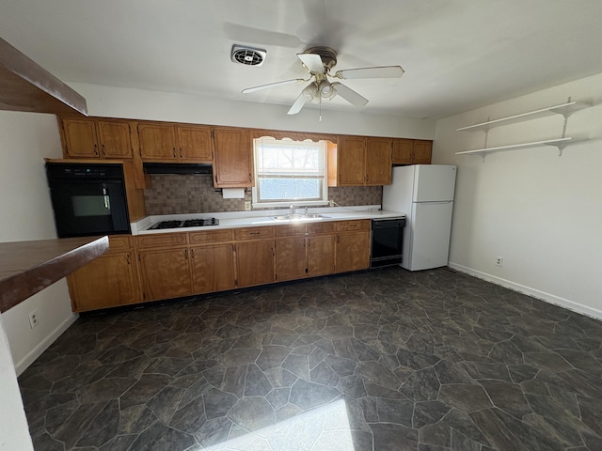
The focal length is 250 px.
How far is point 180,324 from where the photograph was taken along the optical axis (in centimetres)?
267

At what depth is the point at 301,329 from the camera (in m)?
2.57

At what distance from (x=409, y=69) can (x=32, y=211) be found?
12.3ft

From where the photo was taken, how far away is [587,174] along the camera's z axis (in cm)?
270

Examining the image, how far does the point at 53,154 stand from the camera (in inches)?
103

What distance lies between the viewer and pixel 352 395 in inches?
71.3

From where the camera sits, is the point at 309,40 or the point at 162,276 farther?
the point at 162,276

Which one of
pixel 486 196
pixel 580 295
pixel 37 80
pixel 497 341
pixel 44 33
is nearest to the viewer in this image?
pixel 37 80

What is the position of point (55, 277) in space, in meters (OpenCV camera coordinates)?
(-0.38, 0.08, 0.40)

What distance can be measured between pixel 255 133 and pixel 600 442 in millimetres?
3986

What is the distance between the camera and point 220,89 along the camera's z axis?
291cm

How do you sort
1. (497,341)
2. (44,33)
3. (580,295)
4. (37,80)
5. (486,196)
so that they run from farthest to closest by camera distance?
(486,196)
(580,295)
(497,341)
(44,33)
(37,80)

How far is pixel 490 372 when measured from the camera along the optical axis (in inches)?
78.2

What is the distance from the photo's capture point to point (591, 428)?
155 cm

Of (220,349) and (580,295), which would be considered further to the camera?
(580,295)

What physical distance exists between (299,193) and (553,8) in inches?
123

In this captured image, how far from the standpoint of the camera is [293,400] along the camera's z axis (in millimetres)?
1772

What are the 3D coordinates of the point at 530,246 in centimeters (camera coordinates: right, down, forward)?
(292, 27, 321)

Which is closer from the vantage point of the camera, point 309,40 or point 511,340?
point 309,40

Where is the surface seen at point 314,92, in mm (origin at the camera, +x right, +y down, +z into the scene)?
(118, -1152, 2189)

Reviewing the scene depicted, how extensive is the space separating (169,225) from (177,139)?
106 centimetres

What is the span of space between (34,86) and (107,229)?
2.87 m

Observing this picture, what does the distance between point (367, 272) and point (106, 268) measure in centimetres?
348
